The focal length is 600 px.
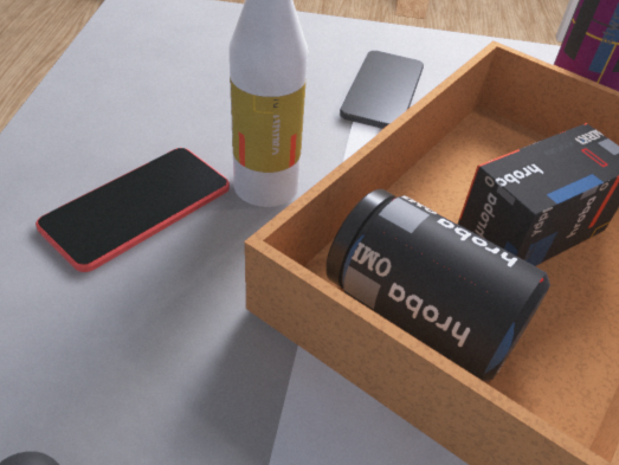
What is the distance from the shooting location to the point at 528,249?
1.540 ft

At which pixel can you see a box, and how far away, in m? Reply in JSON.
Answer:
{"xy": [549, 193], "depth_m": 0.451}

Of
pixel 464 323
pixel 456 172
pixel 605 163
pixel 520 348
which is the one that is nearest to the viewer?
pixel 464 323

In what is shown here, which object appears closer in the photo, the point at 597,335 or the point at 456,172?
the point at 597,335

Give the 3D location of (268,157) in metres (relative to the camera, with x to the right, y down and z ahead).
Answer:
(-0.034, -0.061, 0.501)

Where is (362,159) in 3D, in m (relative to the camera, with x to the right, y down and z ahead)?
(0.042, -0.058, 0.477)

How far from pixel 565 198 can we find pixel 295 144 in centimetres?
21.7

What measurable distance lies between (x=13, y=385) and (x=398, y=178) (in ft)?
1.176

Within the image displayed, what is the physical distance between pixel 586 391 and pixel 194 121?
43.5cm

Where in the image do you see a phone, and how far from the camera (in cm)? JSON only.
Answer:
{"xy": [381, 89], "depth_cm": 66.7}

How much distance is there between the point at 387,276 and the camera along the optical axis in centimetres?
40.0

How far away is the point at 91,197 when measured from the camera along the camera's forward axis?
1.719ft

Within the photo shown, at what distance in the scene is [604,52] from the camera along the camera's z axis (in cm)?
58.7

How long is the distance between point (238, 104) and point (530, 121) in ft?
1.092

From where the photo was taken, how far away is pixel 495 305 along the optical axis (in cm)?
37.1

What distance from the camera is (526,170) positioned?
46.7 cm

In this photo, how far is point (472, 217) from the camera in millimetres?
494

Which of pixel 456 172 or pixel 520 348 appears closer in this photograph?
pixel 520 348

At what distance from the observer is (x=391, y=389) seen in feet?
1.289
